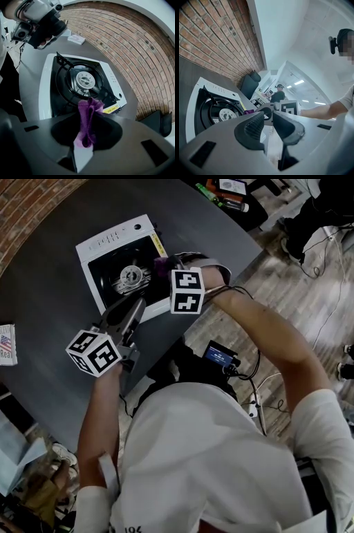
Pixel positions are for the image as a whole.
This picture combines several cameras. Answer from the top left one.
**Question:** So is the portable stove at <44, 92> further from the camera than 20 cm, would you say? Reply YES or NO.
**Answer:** NO

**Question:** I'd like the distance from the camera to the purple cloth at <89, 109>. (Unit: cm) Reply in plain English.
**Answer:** The camera sees the purple cloth at <89, 109> at a depth of 9.6 cm.

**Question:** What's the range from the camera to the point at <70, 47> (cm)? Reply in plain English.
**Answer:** The point at <70, 47> appears at a camera distance of 37.9 cm.

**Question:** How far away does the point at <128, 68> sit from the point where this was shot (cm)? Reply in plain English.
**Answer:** The range from the camera to the point at <128, 68> is 46.2 cm.

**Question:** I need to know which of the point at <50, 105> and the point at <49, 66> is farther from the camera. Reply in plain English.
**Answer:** Looking at the point at <50, 105> and the point at <49, 66>, the one further back is the point at <49, 66>.

